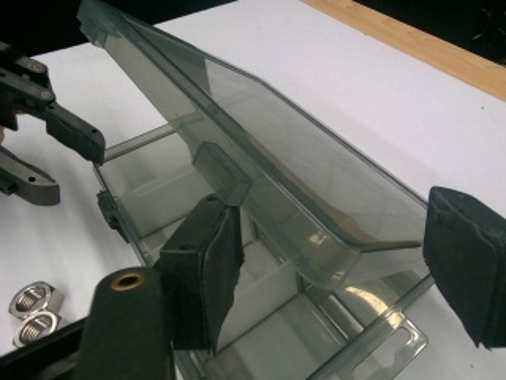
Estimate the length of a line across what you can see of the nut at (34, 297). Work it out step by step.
Real size ≈ 1.5 cm
Endpoints: (32, 284), (37, 310)
Size in pixels = √((37 - 32)² + (310 - 284)²) = 26 px
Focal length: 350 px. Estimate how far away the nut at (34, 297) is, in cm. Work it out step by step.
Distance = focal length · real size / size in pixels = 350 · 1.5 / 26 = 20.2 cm
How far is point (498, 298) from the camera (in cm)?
6.9
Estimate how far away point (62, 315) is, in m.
0.199
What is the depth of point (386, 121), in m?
0.314
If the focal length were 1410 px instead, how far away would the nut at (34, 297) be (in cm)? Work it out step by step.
Distance = focal length · real size / size in pixels = 1410 · 1.5 / 26 = 81.3 cm
